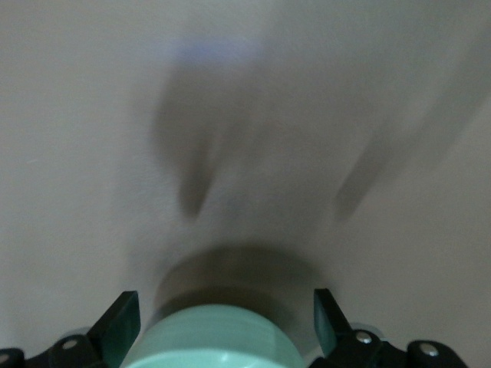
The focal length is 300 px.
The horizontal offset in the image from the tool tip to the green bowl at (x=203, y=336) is 1.3 cm left.
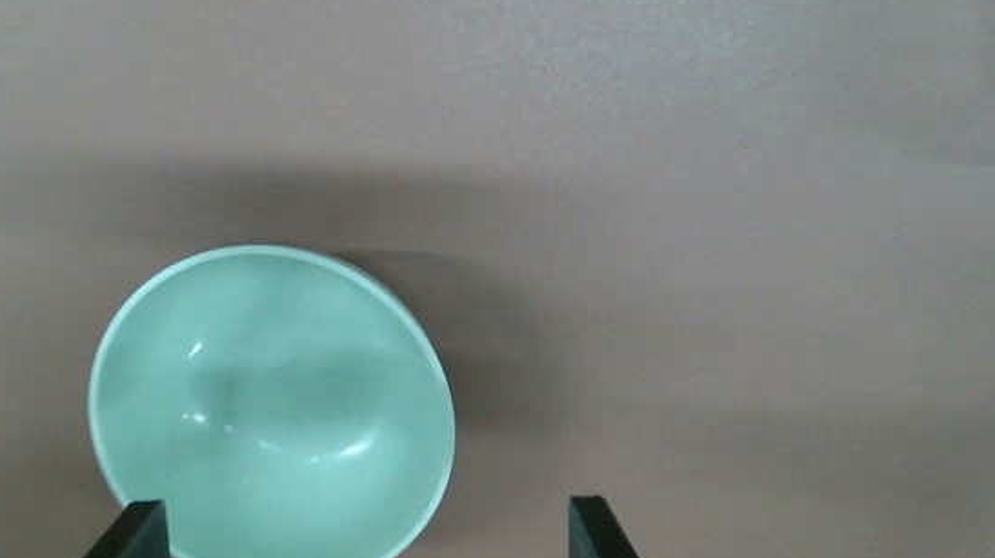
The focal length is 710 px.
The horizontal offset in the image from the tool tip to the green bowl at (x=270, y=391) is 5.1 cm left.
